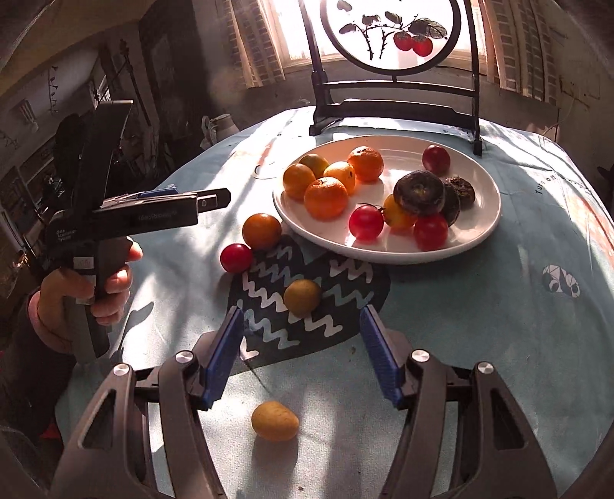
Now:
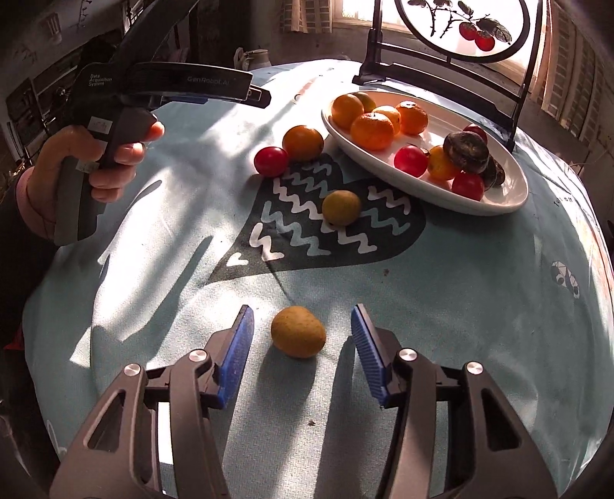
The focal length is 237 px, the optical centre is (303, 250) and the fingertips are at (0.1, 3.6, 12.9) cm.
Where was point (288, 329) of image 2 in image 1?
[265, 419]
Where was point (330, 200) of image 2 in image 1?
[287, 295]
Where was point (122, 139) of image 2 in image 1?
[107, 271]
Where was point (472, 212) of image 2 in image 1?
[440, 257]
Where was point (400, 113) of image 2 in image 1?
[352, 165]
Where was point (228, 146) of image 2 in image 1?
[200, 243]
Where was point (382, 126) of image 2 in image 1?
[331, 192]
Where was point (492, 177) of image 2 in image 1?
[455, 209]
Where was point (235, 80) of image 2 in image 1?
[182, 206]
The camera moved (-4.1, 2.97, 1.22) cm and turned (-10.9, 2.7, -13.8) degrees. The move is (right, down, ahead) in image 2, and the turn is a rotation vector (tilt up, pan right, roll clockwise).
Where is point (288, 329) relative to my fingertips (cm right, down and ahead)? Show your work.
Match in image 1: (265, 419)
Lens distortion: too large to triangulate
Estimated depth ≈ 10.7 cm
Right of the camera = (x − centre x) × depth / focal length = (288 − 303) × 10.7 / 237 = -0.7 cm
Down from the camera = (y − centre y) × depth / focal length = (329 − 250) × 10.7 / 237 = 3.6 cm
Offset = (right, down, depth) − fingertips = (-0.7, 3.6, 10.7) − (0.1, 3.6, 12.9) = (-0.8, 0.0, -2.2) cm
Is that point where the fingertips would close? yes
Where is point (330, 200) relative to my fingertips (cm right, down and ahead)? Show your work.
Match in image 1: (287, 295)
Lens distortion: small
Corrected for the turn = (287, 295) rotated by (10.9, -2.7, 13.8) degrees = (271, 244)
Parallax in x = 271 − 330 = -59 px
Pixels from centre = 271 − 303 = -32 px
Depth = (focal length × move right − pixels from centre × move ahead) / parallax = (237 × (-4.1) − (-32) × 1.22) / (-59) = (-971.7 − (-39.04)) / (-59) = -932.66 / (-59) = 15.8 cm
Right of the camera = (x − centre x) × depth / focal length = (330 − 303) × 15.8 / 237 = 1.8 cm
Down from the camera = (y − centre y) × depth / focal length = (200 − 250) × 15.8 / 237 = -3.3 cm
Offset = (right, down, depth) − fingertips = (1.8, -3.3, 15.8) − (0.1, 3.6, 12.9) = (1.7, -6.9, 2.9) cm
Is that point where the fingertips would close? no
